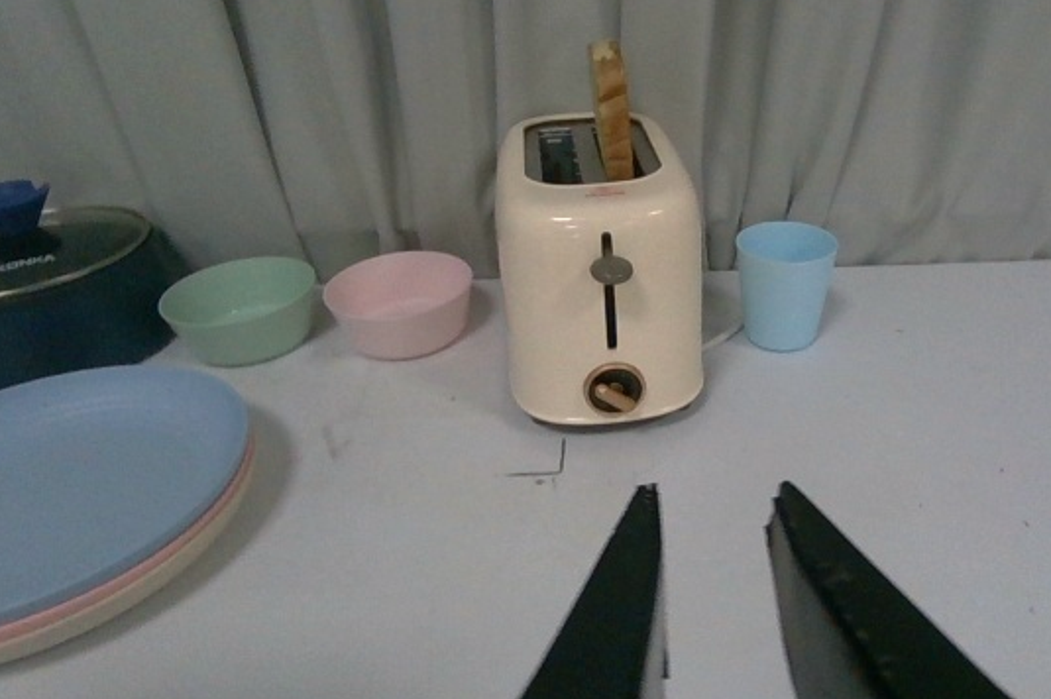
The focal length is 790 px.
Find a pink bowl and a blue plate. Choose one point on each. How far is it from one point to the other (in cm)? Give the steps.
Pink bowl: at (387, 324), depth ≈ 59.4 cm
Blue plate: at (109, 460), depth ≈ 50.8 cm
Gap in the image plane ≈ 18.2 cm
Depth gap = 59.4 − 50.8 = 8.6 cm
Distance = √(gap in the image plane² + depth gap²) = √(18.2² + 8.6²) = 20.1 cm
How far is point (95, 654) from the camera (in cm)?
39.5
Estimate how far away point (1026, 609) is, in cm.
40.6
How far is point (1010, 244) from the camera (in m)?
0.726
